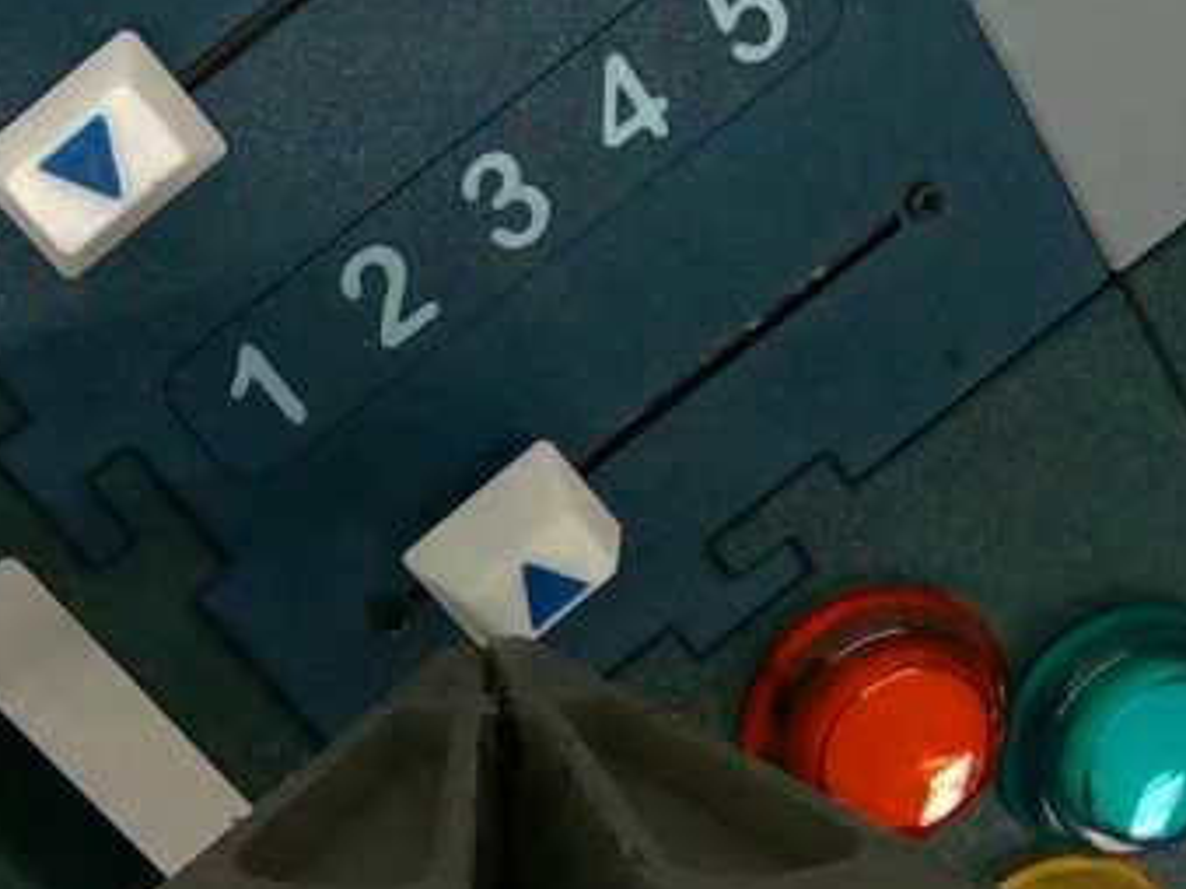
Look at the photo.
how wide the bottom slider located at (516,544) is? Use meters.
Approximately 0.019 metres.

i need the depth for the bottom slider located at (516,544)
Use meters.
0.149 metres from the camera.

